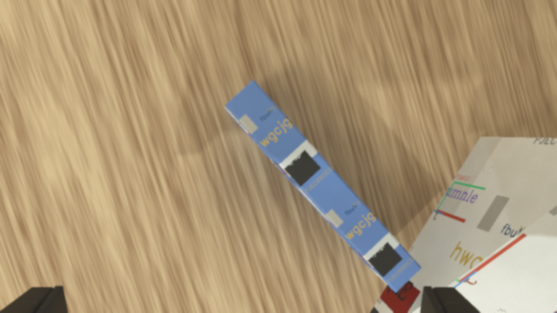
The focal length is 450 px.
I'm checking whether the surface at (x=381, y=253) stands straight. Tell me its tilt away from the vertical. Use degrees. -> 90
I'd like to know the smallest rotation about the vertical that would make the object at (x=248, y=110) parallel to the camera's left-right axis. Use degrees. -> 48
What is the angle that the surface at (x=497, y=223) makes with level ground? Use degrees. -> 90
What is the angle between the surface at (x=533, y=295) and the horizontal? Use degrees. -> 33
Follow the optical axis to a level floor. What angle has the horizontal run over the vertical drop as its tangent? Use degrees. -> 7
